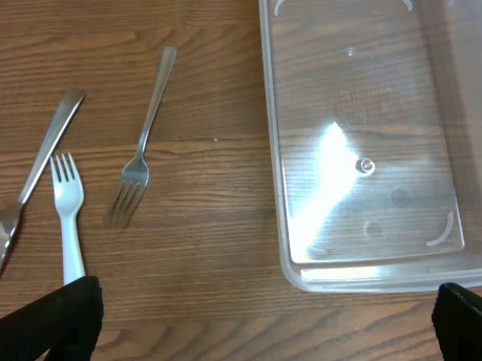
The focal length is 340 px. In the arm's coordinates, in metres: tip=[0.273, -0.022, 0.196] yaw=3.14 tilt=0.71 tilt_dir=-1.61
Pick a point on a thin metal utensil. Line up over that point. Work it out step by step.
Thin metal utensil: pixel (125, 203)
Where the gripper would land: (260, 270)
Gap right in the picture ~ -0.121 m
Gap up in the picture ~ 0.058 m
Picture right, in the arm's axes = (cos(yaw), sin(yaw)) = (cos(3.14), sin(3.14)) = (-1.000, 0.002)
Picture up, in the arm's axes = (-sin(yaw), cos(yaw)) = (-0.002, -1.000)
Move = gap right * picture right + gap up * picture up = -0.121 * (-1.000, 0.002) + 0.058 * (-0.002, -1.000) = (0.121, -0.058) m
New position = tip + move = (0.273, -0.022) + (0.121, -0.058) = (0.394, -0.080) m
Distance to move = sqrt(0.121**2 + (-0.058)**2) = 0.134 m
Lined up already (within 0.02 m)? 0.134 >= 0.02, so no
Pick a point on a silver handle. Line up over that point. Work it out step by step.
Silver handle: pixel (71, 100)
Where the gripper would land: (260, 270)
Gap right in the picture ~ -0.182 m
Gap up in the picture ~ 0.156 m
Picture right, in the arm's axes = (cos(yaw), sin(yaw)) = (cos(3.14), sin(3.14)) = (-1.000, 0.002)
Picture up, in the arm's axes = (-sin(yaw), cos(yaw)) = (-0.002, -1.000)
Move = gap right * picture right + gap up * picture up = -0.182 * (-1.000, 0.002) + 0.156 * (-0.002, -1.000) = (0.182, -0.156) m
New position = tip + move = (0.273, -0.022) + (0.182, -0.156) = (0.455, -0.178) m
Distance to move = sqrt(0.182**2 + (-0.156)**2) = 0.240 m
Lined up already (within 0.02 m)? 0.240 >= 0.02, so no
